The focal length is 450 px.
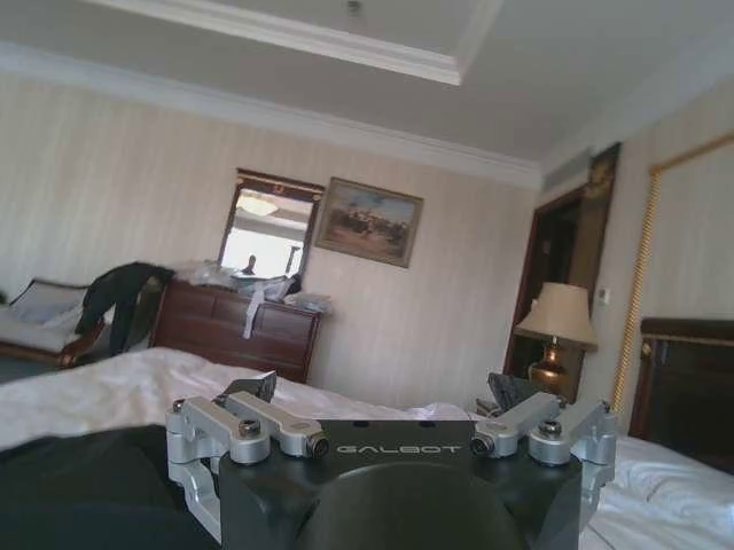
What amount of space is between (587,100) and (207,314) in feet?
9.568

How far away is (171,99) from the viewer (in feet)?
12.575

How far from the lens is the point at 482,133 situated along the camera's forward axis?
3.547m

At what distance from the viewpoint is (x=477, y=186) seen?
3882 millimetres

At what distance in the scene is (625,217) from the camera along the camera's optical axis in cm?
248.4

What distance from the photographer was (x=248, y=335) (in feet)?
10.592

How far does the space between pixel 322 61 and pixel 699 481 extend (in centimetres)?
291.9

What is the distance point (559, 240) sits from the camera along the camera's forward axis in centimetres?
370.7

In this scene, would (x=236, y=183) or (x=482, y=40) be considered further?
(x=236, y=183)

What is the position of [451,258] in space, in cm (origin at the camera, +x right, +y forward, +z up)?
(76.5, 383.4, 17.1)

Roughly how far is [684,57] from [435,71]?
133.8 centimetres

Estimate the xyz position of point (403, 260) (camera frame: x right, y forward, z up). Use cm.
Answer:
(35.2, 381.1, 15.1)

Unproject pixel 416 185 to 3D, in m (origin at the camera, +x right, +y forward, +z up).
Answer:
(0.476, 3.863, 0.804)

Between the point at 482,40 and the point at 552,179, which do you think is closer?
the point at 482,40

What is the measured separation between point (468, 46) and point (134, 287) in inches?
100.16

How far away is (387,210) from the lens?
382.9 centimetres

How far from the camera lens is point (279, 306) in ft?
10.731

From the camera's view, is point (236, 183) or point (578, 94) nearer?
point (578, 94)

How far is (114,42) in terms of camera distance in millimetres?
3316

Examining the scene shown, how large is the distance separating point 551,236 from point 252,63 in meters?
2.688

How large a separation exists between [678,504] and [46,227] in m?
4.420
